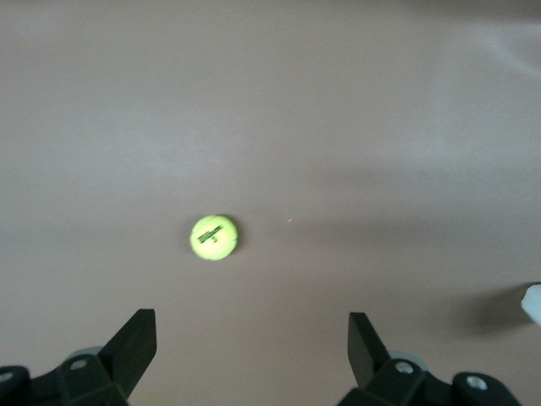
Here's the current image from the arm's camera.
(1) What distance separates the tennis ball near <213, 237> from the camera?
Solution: about 19.1 inches
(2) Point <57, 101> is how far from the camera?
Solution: about 20.3 inches
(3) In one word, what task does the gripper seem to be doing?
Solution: Grasping
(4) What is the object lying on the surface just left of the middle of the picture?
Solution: A yellow-green tennis ball
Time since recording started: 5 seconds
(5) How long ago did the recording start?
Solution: 5 seconds ago
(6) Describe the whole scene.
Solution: A yellow-green ball with a dark marking sits on a plain greyish surface. Two black gripper fingers reach in from the bottom corners. Part of a pale bluish-white object shows at the right edge.
